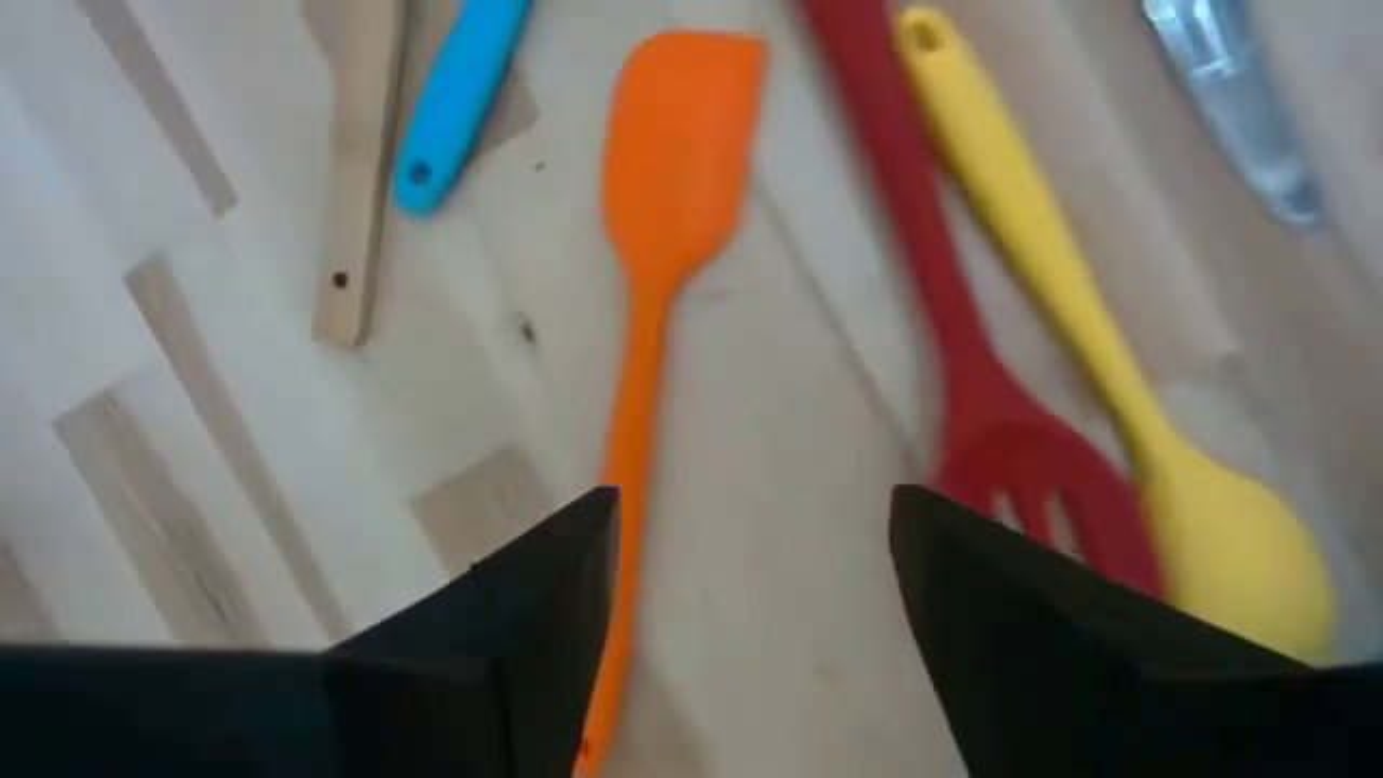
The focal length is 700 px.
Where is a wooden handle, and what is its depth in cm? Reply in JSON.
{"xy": [361, 150], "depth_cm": 19.7}
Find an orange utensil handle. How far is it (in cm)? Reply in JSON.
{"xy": [636, 398], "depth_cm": 19.1}
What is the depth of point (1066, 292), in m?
0.18
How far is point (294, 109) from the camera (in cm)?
19.9
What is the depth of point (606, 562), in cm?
9.4
